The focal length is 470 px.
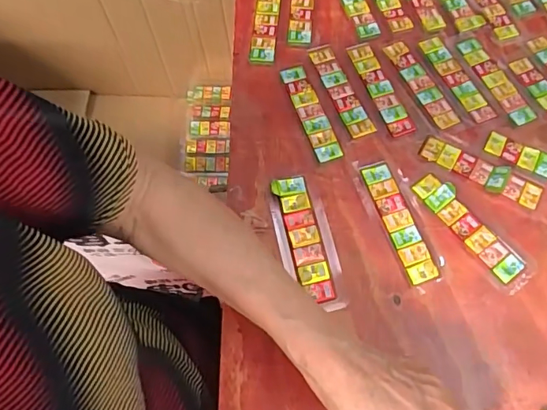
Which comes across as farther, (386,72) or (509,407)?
(386,72)

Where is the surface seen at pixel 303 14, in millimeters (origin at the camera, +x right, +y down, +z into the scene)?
(36, -216, 530)

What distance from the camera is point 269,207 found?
0.43m

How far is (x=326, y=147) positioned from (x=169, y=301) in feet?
0.72

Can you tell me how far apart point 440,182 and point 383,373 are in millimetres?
199

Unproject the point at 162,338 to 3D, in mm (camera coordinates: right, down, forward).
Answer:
(-96, 120, 429)

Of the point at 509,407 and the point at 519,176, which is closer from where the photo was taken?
the point at 509,407

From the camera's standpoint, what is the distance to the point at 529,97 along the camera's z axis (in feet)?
1.53

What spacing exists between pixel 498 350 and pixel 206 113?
2.225 feet

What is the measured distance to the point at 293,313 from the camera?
317 mm

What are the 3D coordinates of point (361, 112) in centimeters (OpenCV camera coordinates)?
(9.1, -9.5, 46.9)

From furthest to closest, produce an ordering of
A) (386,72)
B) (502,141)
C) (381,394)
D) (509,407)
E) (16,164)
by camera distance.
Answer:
(386,72) > (502,141) > (509,407) > (381,394) > (16,164)

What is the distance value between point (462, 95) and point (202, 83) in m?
0.55

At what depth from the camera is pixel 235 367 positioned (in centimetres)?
37.8

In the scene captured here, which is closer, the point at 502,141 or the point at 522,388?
the point at 522,388

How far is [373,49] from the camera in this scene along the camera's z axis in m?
0.50

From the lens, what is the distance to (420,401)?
29.9 centimetres

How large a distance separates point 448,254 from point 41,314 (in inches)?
12.24

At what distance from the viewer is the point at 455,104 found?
0.47 m

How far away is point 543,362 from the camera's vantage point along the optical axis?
14.18 inches

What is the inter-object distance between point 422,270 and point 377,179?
0.311 ft

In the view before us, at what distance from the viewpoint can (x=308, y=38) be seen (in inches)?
20.26

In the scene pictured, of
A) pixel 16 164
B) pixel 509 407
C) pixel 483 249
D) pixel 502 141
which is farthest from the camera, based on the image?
pixel 502 141
